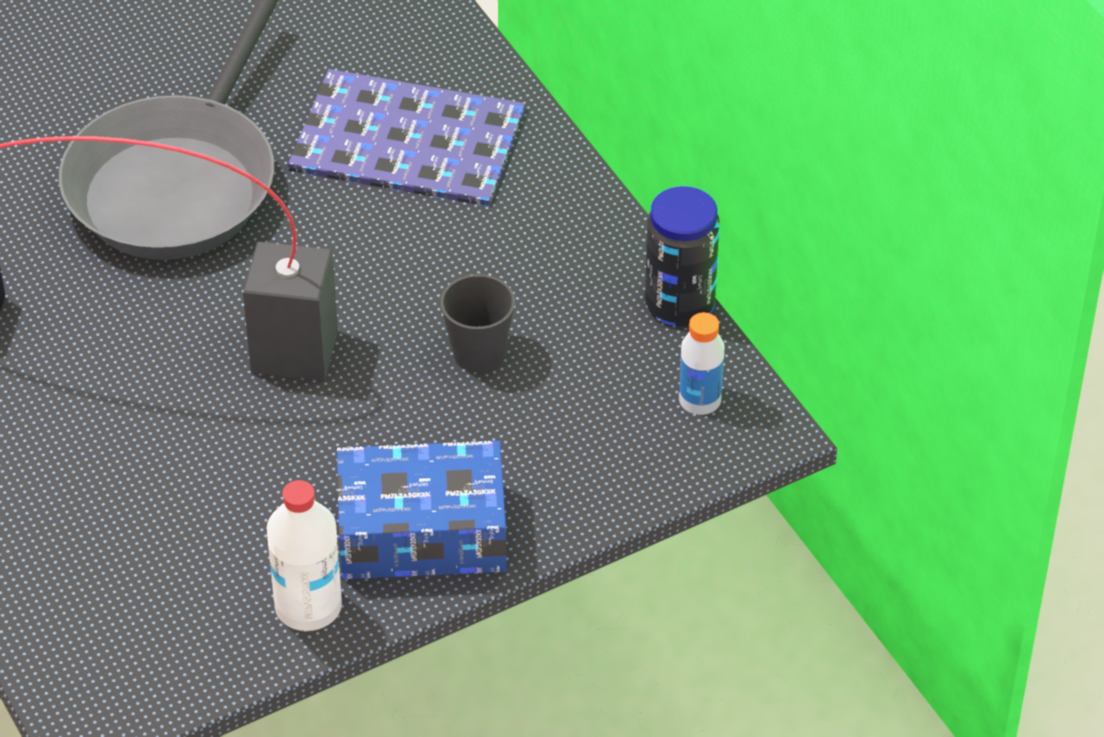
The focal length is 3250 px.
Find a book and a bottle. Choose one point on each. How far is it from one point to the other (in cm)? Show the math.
Book: pixel (407, 137), depth ≈ 371.6 cm
Bottle: pixel (304, 560), depth ≈ 317.9 cm
Gap across the image ≈ 45.7 cm
Depth gap = 371.6 − 317.9 = 53.7 cm
Total distance = √(gap across the image² + depth gap²) = √(45.7² + 53.7²) = 70.5 cm
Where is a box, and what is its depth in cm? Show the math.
Pixel: (421, 510)
Opposite edges: (338, 513), (504, 506)
Apparent size = √((504 − 338)² + (513 − 506)²) = 166 px
Actual size ≈ 16.7 cm
Depth = focal length × actual size / apparent size = 3250 × 16.7 / 166 = 327.0 cm
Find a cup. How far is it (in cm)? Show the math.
Pixel: (478, 320)
Opposite edges: (477, 274), (477, 372)
Apparent size = 372 − 274 = 98 px
Actual size ≈ 10.4 cm
Depth = focal length × actual size / apparent size = 3250 × 10.4 / 98 = 344.9 cm
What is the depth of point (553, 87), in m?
4.601
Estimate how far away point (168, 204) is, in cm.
365.4
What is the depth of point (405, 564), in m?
3.294
